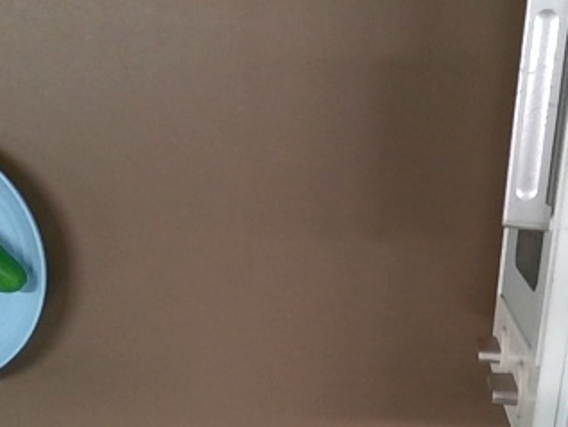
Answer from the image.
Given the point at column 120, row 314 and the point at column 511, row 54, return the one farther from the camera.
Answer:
point at column 120, row 314
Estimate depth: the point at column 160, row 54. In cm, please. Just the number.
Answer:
57.9
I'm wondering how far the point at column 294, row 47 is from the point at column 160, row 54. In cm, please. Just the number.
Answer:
10.7
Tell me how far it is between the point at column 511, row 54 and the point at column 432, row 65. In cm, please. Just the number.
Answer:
6.2
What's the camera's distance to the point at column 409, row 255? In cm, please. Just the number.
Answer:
57.6
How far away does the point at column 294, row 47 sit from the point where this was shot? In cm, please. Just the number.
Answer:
56.3
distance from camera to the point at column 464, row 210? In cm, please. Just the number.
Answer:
56.4
